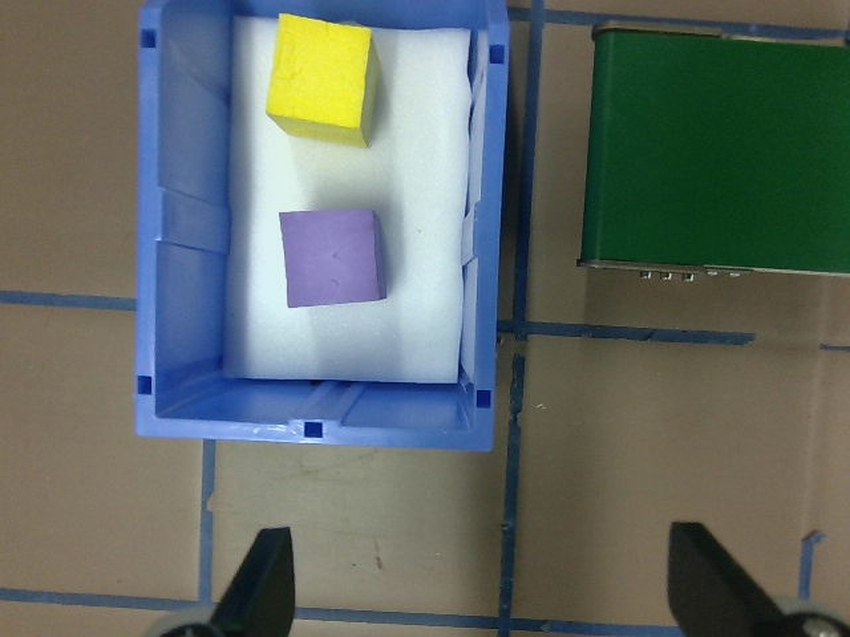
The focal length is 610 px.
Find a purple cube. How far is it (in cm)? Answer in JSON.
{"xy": [332, 256], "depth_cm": 37.9}
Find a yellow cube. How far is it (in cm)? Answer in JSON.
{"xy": [322, 76], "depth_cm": 37.3}
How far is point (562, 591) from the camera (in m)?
0.484
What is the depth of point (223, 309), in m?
0.432
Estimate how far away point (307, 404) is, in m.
0.380
